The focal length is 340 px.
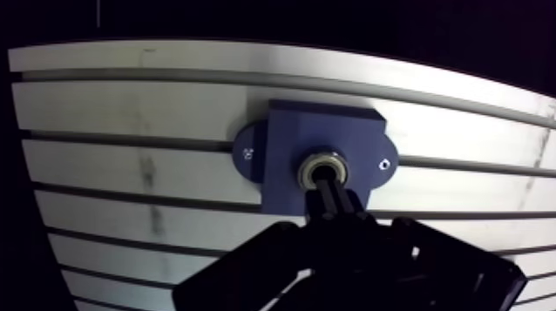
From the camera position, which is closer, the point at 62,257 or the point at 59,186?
the point at 59,186

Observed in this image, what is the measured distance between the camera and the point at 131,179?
24.4 cm

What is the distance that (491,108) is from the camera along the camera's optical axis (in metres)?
0.233

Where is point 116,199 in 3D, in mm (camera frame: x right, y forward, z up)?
(-134, 253, -37)

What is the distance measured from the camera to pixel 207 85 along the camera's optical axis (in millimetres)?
217

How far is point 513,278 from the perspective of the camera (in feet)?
0.298

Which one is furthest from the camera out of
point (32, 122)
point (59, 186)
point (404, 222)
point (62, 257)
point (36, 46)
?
point (62, 257)

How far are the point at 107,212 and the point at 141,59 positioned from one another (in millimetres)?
135

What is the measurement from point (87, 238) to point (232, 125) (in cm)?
18.2

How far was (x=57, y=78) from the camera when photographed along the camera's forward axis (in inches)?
8.38

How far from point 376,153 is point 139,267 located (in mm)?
232

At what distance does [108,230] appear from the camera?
0.866 feet

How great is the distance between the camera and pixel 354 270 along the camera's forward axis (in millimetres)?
102

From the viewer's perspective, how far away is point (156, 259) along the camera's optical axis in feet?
0.916

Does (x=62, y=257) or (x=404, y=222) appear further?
(x=62, y=257)

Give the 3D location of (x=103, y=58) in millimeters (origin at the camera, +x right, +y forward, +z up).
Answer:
(-122, 205, 69)

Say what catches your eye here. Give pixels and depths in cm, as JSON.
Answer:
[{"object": "bearing", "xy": [322, 157], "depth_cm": 20.6}, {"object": "blue housing", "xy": [291, 138], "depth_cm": 20.8}]

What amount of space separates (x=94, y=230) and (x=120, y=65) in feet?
0.501
